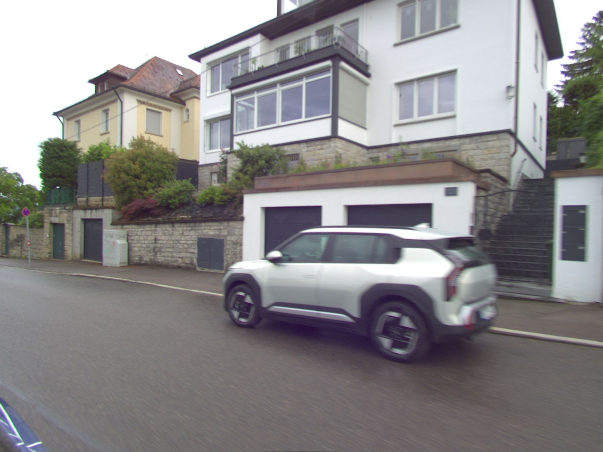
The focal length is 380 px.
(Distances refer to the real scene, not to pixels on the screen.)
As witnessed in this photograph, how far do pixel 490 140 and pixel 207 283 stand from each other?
10.6 m

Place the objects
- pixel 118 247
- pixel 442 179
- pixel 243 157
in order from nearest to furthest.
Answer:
1. pixel 442 179
2. pixel 243 157
3. pixel 118 247

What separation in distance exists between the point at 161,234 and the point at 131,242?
97.3 inches

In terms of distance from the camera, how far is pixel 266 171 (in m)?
13.8

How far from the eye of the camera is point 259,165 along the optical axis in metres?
13.7

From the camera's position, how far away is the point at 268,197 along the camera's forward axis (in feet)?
39.0

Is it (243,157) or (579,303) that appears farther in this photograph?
(243,157)

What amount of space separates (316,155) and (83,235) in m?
14.3

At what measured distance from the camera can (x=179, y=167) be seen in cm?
2105

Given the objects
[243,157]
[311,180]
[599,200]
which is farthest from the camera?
[243,157]

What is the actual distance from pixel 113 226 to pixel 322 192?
12316mm

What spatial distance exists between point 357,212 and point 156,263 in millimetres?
9428

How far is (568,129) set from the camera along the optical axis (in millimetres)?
28018

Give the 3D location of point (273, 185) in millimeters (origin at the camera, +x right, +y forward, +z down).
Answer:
(-902, 12124, -1274)

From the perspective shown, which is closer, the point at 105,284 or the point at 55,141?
the point at 105,284

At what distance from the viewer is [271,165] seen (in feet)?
46.4

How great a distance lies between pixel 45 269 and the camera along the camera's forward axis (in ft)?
59.1

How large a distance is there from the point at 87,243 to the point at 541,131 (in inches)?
983

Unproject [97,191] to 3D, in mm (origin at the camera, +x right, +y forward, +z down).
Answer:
(-10702, 19714, -1731)

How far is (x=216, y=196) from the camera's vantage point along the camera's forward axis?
14374mm

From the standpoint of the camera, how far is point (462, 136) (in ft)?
44.8

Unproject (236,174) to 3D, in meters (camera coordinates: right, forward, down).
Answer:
(-2.47, 14.43, -1.93)

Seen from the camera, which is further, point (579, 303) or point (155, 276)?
point (155, 276)
